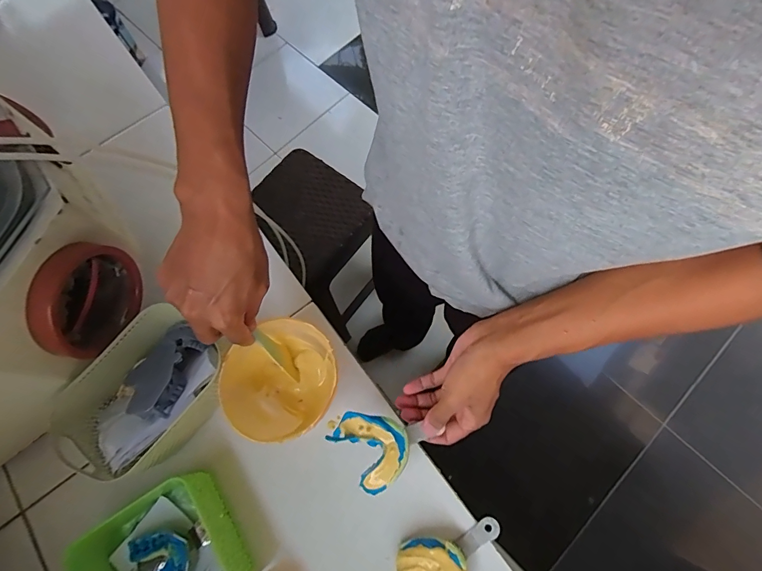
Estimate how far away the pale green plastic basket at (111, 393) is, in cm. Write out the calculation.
Opposite edges: (84, 475), (215, 344)
Real size: about 20.4 cm
Apparent size = sqrt((215 - 84)^2 + (475 - 344)^2) = 185 px
Focal length: about 400 px
Distance = focal length * real size / apparent size = 400 * 20.4 / 185 = 44.1 cm
